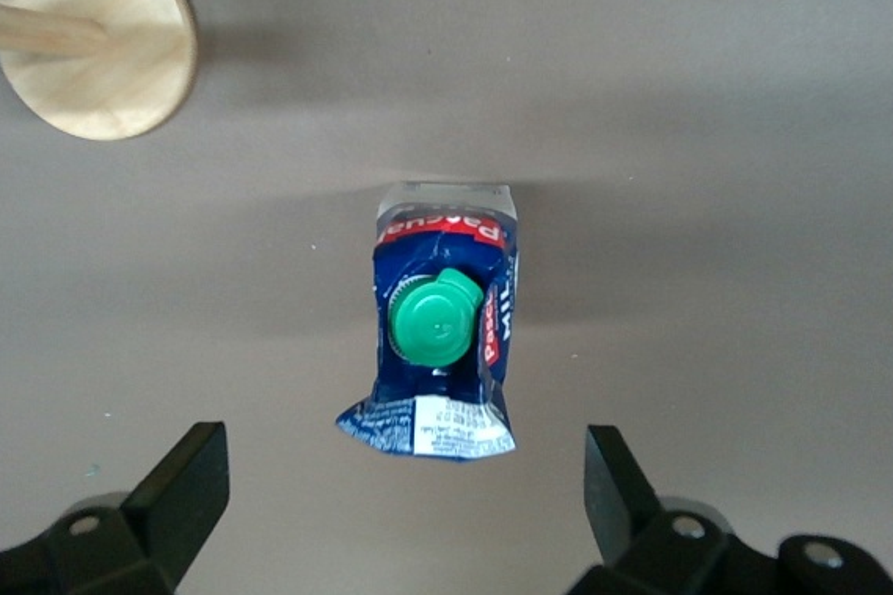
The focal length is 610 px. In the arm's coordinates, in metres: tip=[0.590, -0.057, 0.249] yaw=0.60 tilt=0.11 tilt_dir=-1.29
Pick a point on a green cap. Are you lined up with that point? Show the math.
Green cap: at (433, 311)
Going straight down, the gripper lands at: (420, 375)
Gap right in the image ≈ 0.005 m
Gap up in the image ≈ 0.025 m
Image right, in the arm's axes = (cos(yaw), sin(yaw)) = (cos(0.60), sin(0.60)) = (0.825, 0.565)
Image up, in the arm's axes = (-sin(yaw), cos(yaw)) = (-0.565, 0.825)
Move = gap right × image right + gap up × image up = 0.005 × (0.825, 0.565) + 0.025 × (-0.565, 0.825) = (-0.010, 0.023) m
Goal = tip + move = (0.590, -0.057) + (-0.010, 0.023) = (0.580, -0.034) m
Length of the move = √((-0.010)² + 0.023²) = 0.025 m
Lined up (within 0.02 m)? 0.025 ≥ 0.02, so no
